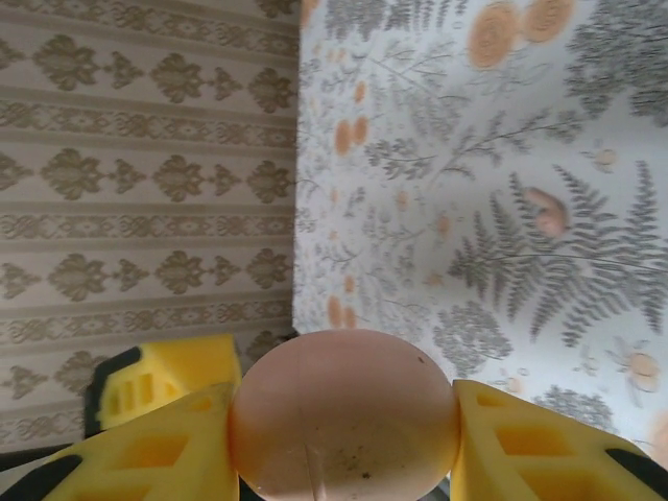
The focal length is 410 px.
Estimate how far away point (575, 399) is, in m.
0.217
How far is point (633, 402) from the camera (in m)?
0.191
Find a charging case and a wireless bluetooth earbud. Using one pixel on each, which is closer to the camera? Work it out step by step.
Charging case: pixel (344, 419), depth ~ 7.4 cm
Wireless bluetooth earbud: pixel (548, 212), depth ~ 22.9 cm
Comparison: 7.4 < 22.9
Closer to the camera: charging case
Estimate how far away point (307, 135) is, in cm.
55.2
